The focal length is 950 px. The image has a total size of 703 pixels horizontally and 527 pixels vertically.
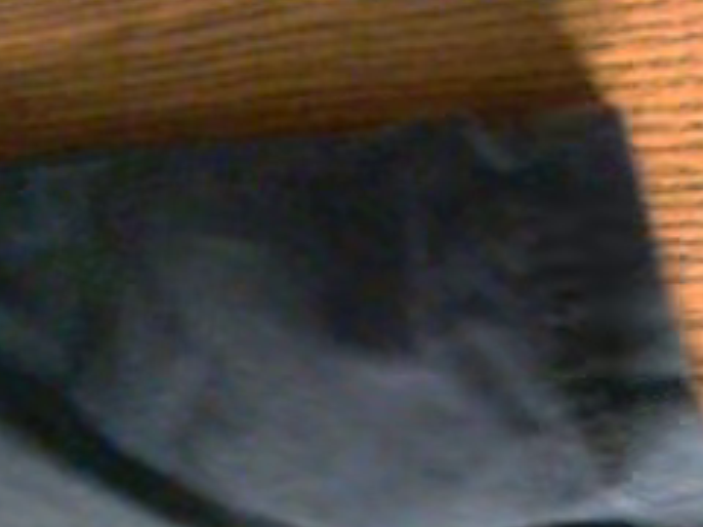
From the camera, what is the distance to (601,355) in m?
0.128

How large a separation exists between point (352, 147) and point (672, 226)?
0.147 feet

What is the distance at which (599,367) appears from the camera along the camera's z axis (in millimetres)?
129

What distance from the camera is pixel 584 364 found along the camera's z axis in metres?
0.129

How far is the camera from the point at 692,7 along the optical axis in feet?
0.366

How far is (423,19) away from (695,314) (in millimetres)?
54

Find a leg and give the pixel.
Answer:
(241, 402)

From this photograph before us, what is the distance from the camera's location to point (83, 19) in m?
0.150

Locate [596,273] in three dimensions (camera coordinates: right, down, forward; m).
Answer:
(0.033, 0.001, 0.127)

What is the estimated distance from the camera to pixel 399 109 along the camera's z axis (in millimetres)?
134

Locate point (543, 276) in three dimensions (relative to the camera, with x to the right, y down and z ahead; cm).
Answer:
(2.6, 0.2, 12.7)

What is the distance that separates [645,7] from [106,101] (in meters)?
0.084

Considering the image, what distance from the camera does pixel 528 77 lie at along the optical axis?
0.407 ft

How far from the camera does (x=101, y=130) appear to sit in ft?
0.519
